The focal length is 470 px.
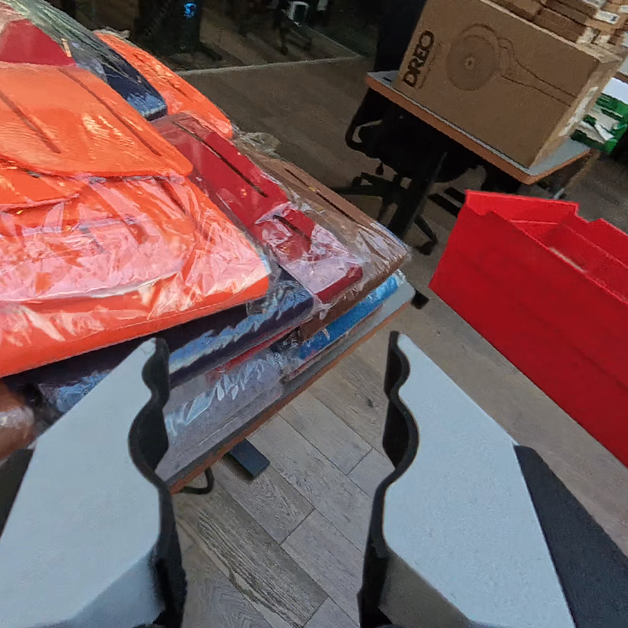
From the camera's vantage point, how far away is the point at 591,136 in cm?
221.2

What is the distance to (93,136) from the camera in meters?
0.389

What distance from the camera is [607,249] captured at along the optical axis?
1.897ft

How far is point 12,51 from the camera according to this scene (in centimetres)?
53.3

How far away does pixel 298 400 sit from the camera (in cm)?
161.2

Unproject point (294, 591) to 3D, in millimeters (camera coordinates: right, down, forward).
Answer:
(-57, 728, 1131)

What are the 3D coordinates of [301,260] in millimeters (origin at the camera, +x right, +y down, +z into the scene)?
(-20, -55, 561)

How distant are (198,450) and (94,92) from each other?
1.187 feet

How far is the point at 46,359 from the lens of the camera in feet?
0.903

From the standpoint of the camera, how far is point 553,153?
1.977 m

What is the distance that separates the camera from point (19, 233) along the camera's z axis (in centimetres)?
29.1

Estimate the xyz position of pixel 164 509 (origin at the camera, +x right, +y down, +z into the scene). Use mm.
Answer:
(-25, 33, 73)

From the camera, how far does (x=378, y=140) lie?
7.461ft

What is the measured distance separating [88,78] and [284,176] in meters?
0.319
